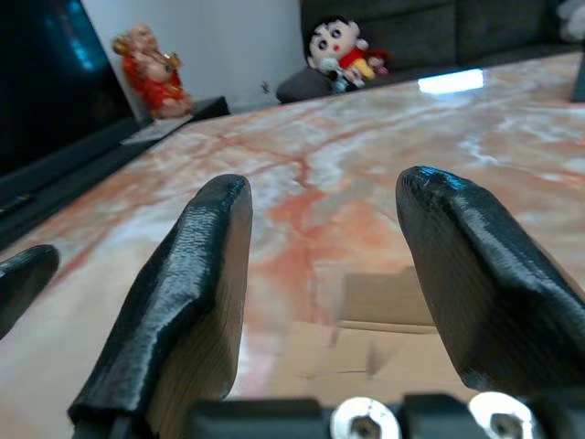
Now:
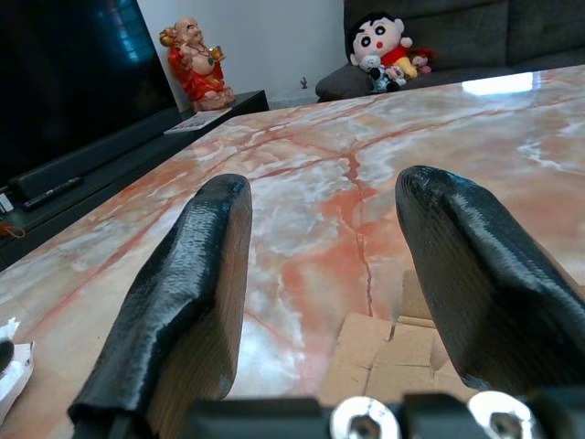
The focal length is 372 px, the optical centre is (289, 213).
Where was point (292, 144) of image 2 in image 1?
[245, 150]
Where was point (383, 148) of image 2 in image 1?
[333, 150]
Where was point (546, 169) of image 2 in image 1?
[484, 164]
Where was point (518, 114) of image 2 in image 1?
[460, 112]
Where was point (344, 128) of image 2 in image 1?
[296, 132]
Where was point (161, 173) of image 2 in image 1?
[111, 186]
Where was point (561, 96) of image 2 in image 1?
[499, 93]
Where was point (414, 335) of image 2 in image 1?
[354, 339]
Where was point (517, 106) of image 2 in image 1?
[459, 104]
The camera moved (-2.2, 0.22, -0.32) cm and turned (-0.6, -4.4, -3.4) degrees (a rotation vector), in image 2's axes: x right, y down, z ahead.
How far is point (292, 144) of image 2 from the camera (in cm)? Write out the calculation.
Same point in image 1: (245, 150)
Lens distortion: small
Without the rotation = (245, 150) rotated by (0.6, 4.4, 3.4) degrees = (278, 145)
Parallax in x = 278 - 292 = -14 px
Pixels from centre = 278 - 289 = -11 px
Depth = (focal length * move right - pixels from centre * move ahead) / parallax = (372 * (-2.2) - (-11) * (-0.32)) / (-14) = (-818.4 - 3.52) / (-14) = -821.92 / (-14) = 58.7 cm
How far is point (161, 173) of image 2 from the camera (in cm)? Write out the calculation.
Same point in image 1: (111, 186)
Lens distortion: small
Without the rotation = (111, 186) rotated by (0.6, 4.4, 3.4) degrees = (147, 174)
Parallax in x = 147 - 161 = -14 px
Pixels from centre = 147 - 289 = -142 px
Depth = (focal length * move right - pixels from centre * move ahead) / parallax = (372 * (-2.2) - (-142) * (-0.32)) / (-14) = (-818.4 - 45.44) / (-14) = -863.84 / (-14) = 61.7 cm
